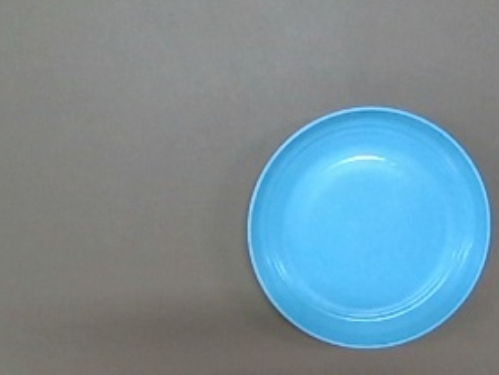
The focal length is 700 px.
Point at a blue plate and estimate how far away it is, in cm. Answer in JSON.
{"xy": [368, 218], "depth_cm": 58.4}
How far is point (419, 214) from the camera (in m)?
0.58
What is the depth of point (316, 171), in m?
0.58
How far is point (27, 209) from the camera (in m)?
0.58
